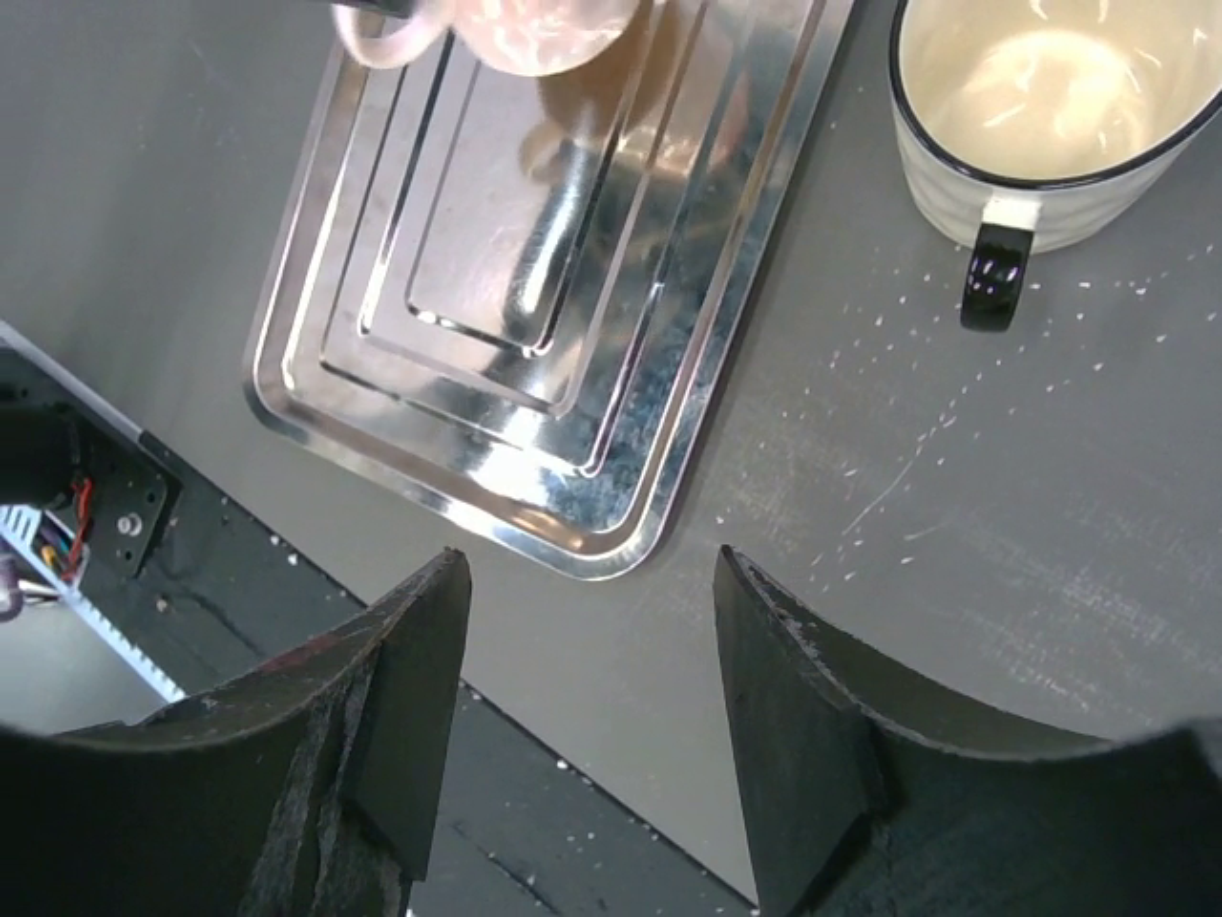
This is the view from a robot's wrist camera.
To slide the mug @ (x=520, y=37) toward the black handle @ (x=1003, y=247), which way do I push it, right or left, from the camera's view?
right
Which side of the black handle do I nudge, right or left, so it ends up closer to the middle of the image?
right
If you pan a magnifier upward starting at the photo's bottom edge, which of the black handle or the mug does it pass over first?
the black handle
